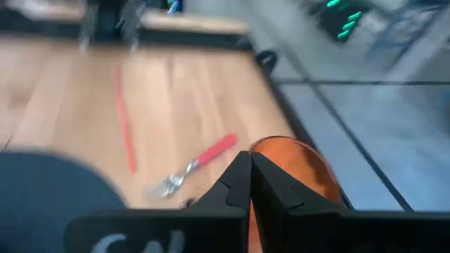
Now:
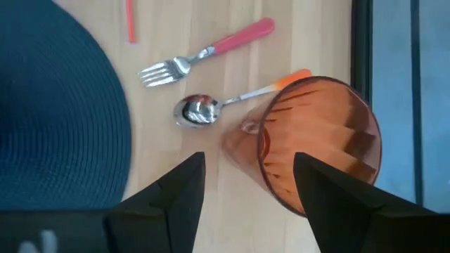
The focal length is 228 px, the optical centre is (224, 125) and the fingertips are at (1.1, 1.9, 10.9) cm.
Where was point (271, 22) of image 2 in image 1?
[234, 135]
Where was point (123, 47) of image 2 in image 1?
[128, 178]
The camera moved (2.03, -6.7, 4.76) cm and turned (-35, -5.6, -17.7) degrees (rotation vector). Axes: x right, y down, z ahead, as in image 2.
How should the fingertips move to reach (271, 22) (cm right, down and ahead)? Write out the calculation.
Match in image 1: (234, 135)
Lens distortion: small
Corrected for the turn = (234, 135) rotated by (35, 5.6, 17.7) degrees = (281, -11)
Disparity in y = -11 - 22 = -33 px
Pixels from centre = -11 - 125 = -136 px
Depth = (focal length * move down - pixels from centre * move ahead) / disparity = (228 * (-6.7) - (-136) * 4.76) / (-33) = (-1527.6 - (-647.36)) / (-33) = -880.24 / (-33) = 26.7 cm
Right of the camera = (x - centre x) * depth / focal length = (271 - 224) * 26.7 / 228 = 5.5 cm
Down from the camera = (y - centre y) * depth / focal length = (22 - 125) * 26.7 / 228 = -12.1 cm
Offset = (right, down, depth) - fingertips = (5.5, -12.1, 26.7) - (1.1, 1.9, 10.9) = (4.4, -14.0, 15.8) cm
Is that point where the fingertips would close? no
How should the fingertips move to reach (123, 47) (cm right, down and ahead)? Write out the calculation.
Match in image 1: (128, 178)
Lens distortion: small
Corrected for the turn = (128, 178) rotated by (35, 5.6, 17.7) degrees = (157, 5)
Disparity in y = 5 - 47 = -42 px
Pixels from centre = 5 - 125 = -120 px
Depth = (focal length * move down - pixels from centre * move ahead) / disparity = (228 * (-6.7) - (-120) * 4.76) / (-42) = (-1527.6 - (-571.2)) / (-42) = -956.4 / (-42) = 22.8 cm
Right of the camera ≈ -10.3 cm
Down from the camera ≈ -7.9 cm
Offset = (right, down, depth) - fingertips = (-10.3, -7.9, 22.8) - (1.1, 1.9, 10.9) = (-11.4, -9.8, 11.9) cm
Is that point where the fingertips would close? no
